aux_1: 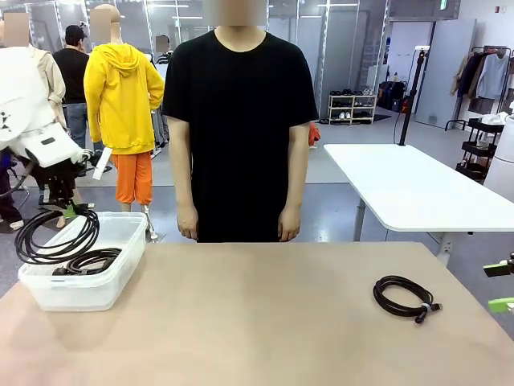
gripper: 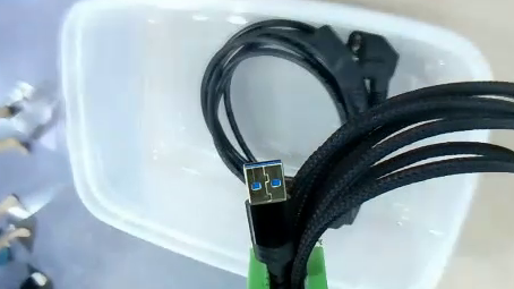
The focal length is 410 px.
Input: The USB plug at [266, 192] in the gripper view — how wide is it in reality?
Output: 1.1 centimeters
